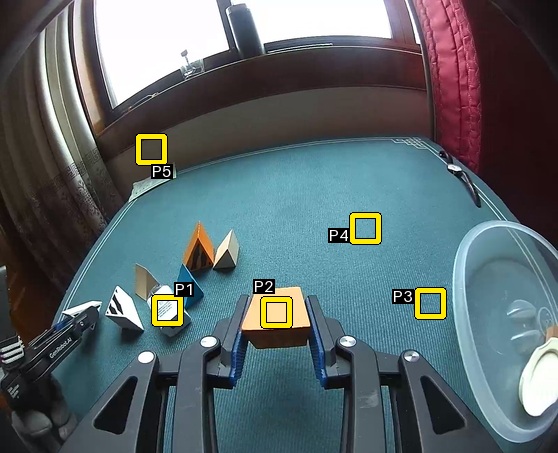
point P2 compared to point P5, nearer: Point P2.
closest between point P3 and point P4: Point P3.
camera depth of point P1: 7 inches.
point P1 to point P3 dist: 9 inches.
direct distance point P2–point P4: 7 inches.
